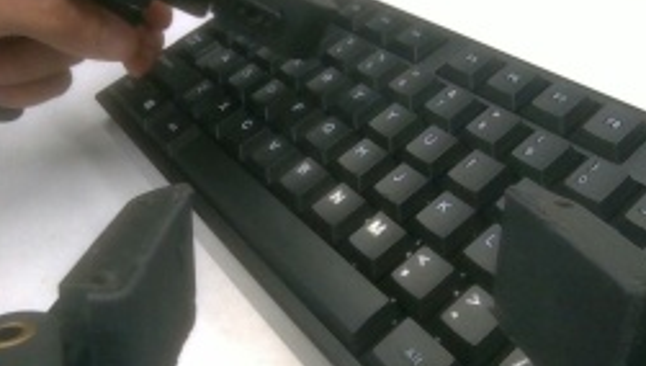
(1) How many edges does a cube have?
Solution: A cube has 12 edges.
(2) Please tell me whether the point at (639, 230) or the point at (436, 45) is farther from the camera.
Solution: The point at (436, 45).
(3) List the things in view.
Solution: A black keyboard, a hand, a dark object held by the hand, two dark gripper jaws and a white surface.
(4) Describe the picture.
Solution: A black keyboard lies on a white surface between two dark gripper jaws, while a hand at the upper left holds a dark object over it.
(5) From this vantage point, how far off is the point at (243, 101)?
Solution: 23.6 centimeters.
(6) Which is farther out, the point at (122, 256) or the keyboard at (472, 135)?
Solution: The keyboard at (472, 135).
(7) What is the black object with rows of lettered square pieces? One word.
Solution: Keyboard
